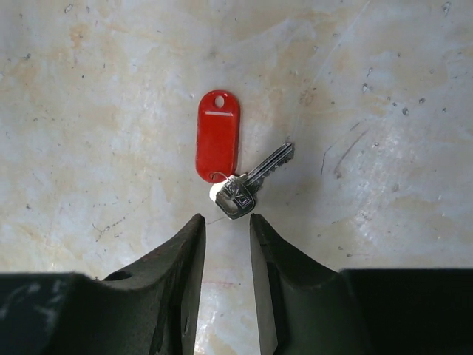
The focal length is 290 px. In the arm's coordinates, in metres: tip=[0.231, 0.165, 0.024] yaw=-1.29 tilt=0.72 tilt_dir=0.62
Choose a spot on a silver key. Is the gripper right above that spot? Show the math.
Silver key: at (233, 195)
Going straight down, the gripper lands at: (235, 212)
Gap right in the picture: about 0.000 m
Gap up in the picture: about 0.009 m
Picture right, in the arm's axes = (cos(yaw), sin(yaw)) = (cos(-1.29), sin(-1.29)) = (0.277, -0.961)
Picture up, in the arm's axes = (-sin(yaw), cos(yaw)) = (0.961, 0.277)
Move = gap right * picture right + gap up * picture up = 0.000 * (0.277, -0.961) + 0.009 * (0.961, 0.277) = (0.009, 0.002) m
Goal = tip + move = (0.231, 0.165) + (0.009, 0.002) = (0.240, 0.167) m
Distance to move = sqrt(0.009^2 + 0.002^2) = 0.009 m
Lined up (within 0.02 m)? 0.009 < 0.02, so yes
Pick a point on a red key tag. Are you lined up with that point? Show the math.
Red key tag: at (219, 107)
Going straight down, the gripper lands at: (235, 212)
Gap right in the picture: about -0.009 m
Gap up in the picture: about 0.057 m
Picture right, in the arm's axes = (cos(yaw), sin(yaw)) = (cos(-1.29), sin(-1.29)) = (0.277, -0.961)
Picture up, in the arm's axes = (-sin(yaw), cos(yaw)) = (0.961, 0.277)
Move = gap right * picture right + gap up * picture up = -0.009 * (0.277, -0.961) + 0.057 * (0.961, 0.277) = (0.052, 0.024) m
Goal = tip + move = (0.231, 0.165) + (0.052, 0.024) = (0.283, 0.189) m
Distance to move = sqrt(0.052^2 + 0.024^2) = 0.057 m
Lined up (within 0.02 m)? 0.057 >= 0.02, so no
